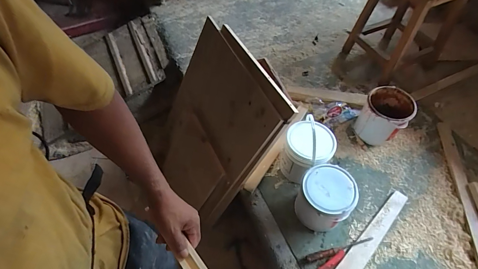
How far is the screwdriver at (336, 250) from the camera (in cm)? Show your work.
Opposite edges: (304, 260), (373, 239)
Physical size across the line of sight ~ 25.4 cm
Apparent size = sqrt((373 - 304)**2 + (260 - 239)**2) = 72 px
Focal length ~ 270 px
Depth = focal length * physical size / apparent size = 270 * 25.4 / 72 = 95.2 cm
